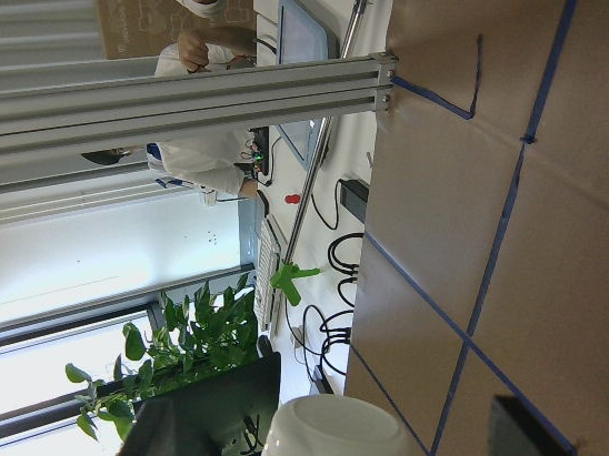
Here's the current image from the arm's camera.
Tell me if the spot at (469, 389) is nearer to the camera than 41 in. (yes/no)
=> yes
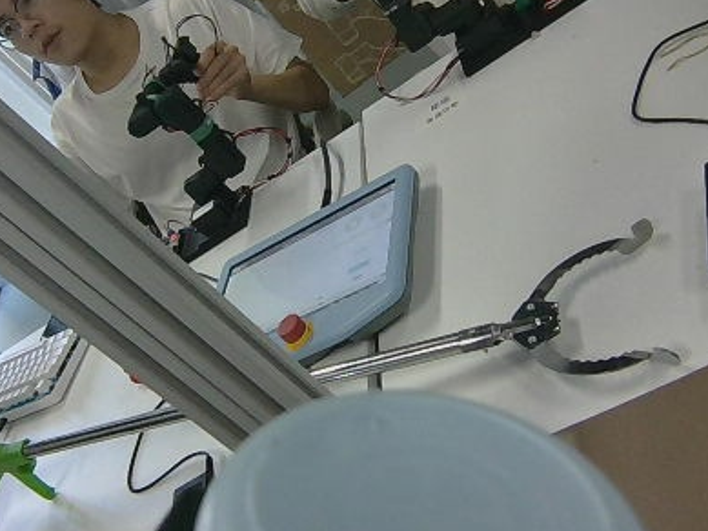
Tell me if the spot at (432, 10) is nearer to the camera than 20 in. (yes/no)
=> no
